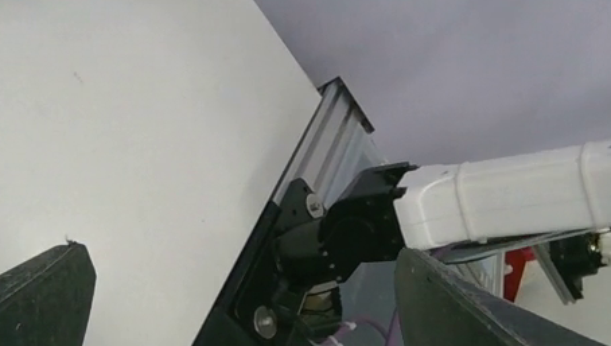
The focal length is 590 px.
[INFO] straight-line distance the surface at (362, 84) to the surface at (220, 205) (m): 0.34
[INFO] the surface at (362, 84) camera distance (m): 0.81
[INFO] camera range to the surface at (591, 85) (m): 0.74
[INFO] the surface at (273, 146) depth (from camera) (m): 0.64
